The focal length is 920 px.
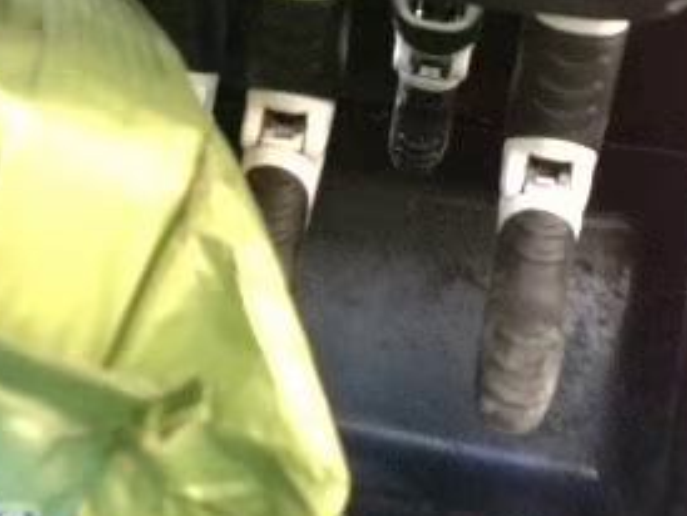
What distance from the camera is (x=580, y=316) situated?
431mm

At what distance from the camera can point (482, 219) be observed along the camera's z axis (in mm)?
437

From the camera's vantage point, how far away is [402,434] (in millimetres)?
441

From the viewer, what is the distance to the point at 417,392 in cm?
44.1

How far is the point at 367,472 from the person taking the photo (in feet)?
1.42

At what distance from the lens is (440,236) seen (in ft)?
1.46

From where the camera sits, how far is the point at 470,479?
1.389 ft

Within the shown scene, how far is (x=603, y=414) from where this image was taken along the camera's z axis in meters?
0.42

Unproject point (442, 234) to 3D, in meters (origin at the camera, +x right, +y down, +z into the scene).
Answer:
(0.048, -0.011, 0.444)

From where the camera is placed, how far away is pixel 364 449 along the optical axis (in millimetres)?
442
